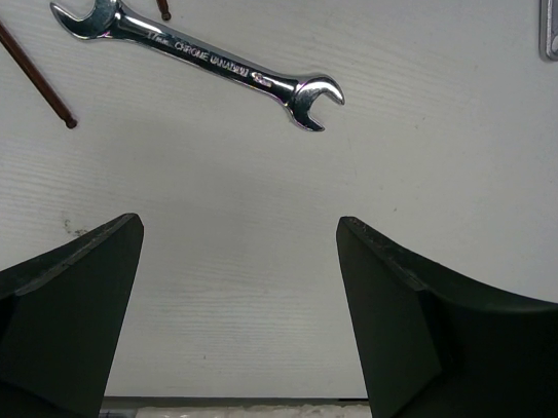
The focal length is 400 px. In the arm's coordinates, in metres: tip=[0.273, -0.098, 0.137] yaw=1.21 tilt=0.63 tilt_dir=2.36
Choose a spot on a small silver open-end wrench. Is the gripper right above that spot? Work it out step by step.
Small silver open-end wrench: at (551, 9)
Where the gripper would land: (192, 148)
Error right in the picture: about 0.260 m
Error up in the picture: about 0.090 m
Picture right, in the arm's axes = (cos(yaw), sin(yaw)) = (cos(1.21), sin(1.21)) = (0.353, 0.936)
Picture up, in the arm's axes = (-sin(yaw), cos(yaw)) = (-0.936, 0.353)
Move = error right * picture right + error up * picture up = 0.260 * (0.353, 0.936) + 0.090 * (-0.936, 0.353) = (0.008, 0.275) m
New position = tip + move = (0.273, -0.098) + (0.008, 0.275) = (0.281, 0.177) m
Distance to move = sqrt(0.008^2 + 0.275^2) = 0.275 m
Lined up (within 0.02 m)? 0.275 >= 0.02, so no
